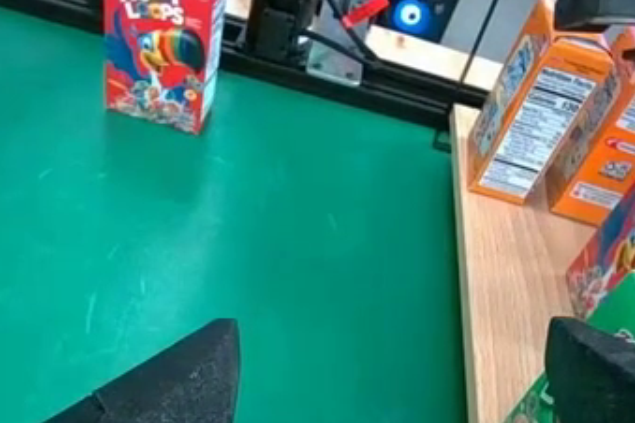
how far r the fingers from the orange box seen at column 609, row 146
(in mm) 337 millimetres
